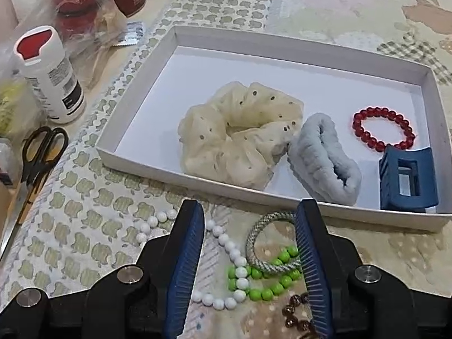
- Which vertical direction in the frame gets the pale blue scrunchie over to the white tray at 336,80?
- Up
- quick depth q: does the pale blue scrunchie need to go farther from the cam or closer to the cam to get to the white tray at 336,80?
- Farther
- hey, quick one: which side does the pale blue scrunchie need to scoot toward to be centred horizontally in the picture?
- Left
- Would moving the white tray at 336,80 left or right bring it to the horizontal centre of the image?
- Left
